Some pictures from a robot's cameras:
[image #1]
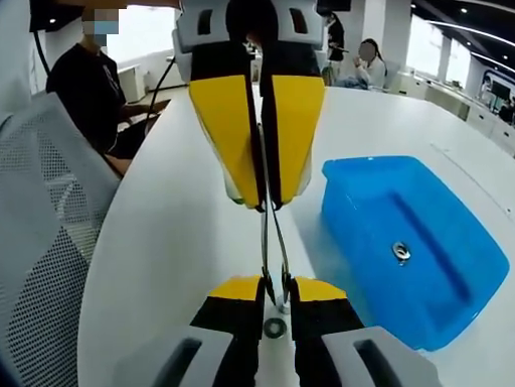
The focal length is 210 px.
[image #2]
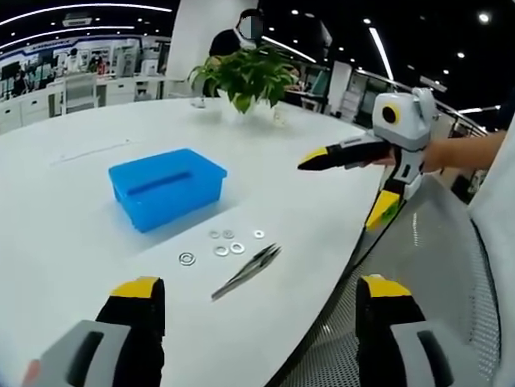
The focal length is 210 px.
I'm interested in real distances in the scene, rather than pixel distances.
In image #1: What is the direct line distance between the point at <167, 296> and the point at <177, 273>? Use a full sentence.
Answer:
Between the point at <167, 296> and the point at <177, 273>, the distance is 22 millimetres.
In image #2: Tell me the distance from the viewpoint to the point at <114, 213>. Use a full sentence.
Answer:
The range from the camera to the point at <114, 213> is 270 millimetres.
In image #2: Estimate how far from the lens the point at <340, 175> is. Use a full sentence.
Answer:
The z-distance from the camera to the point at <340, 175> is 572 millimetres.
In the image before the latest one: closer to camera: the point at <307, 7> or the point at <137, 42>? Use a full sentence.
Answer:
Comparing the point at <307, 7> with the point at <137, 42>, the nearer to the camera is the point at <307, 7>.
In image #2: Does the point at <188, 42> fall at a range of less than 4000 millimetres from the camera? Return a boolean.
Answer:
true
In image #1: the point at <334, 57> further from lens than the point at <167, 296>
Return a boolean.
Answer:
true
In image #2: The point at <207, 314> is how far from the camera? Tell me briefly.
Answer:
The point at <207, 314> is at a depth of 185 millimetres.
